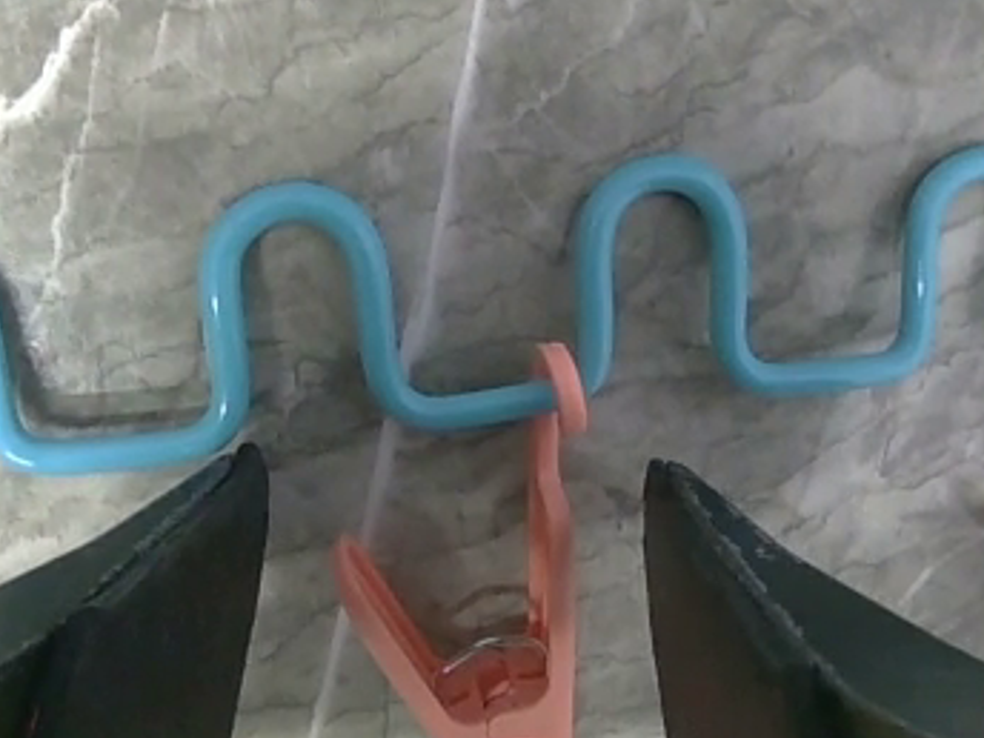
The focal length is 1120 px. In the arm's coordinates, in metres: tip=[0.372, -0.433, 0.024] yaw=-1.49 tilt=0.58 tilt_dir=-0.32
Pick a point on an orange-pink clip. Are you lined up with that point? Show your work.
Orange-pink clip: pixel (496, 705)
Where the gripper would land: (438, 451)
Error right in the picture ≈ 0.006 m
Error up in the picture ≈ -0.035 m
Picture right, in the arm's axes = (cos(yaw), sin(yaw)) = (cos(-1.49), sin(-1.49)) = (0.081, -0.997)
Picture up, in the arm's axes = (-sin(yaw), cos(yaw)) = (0.997, 0.081)
Move = error right · picture right + error up · picture up = 0.006 · (0.081, -0.997) + (-0.035) · (0.997, 0.081) = (-0.034, -0.009) m
Goal = tip + move = (0.372, -0.433) + (-0.034, -0.009) = (0.338, -0.442) m
Length of the move = √((-0.034)² + (-0.009)²) = 0.035 m
Lined up (within 0.02 m)? 0.035 ≥ 0.02, so no
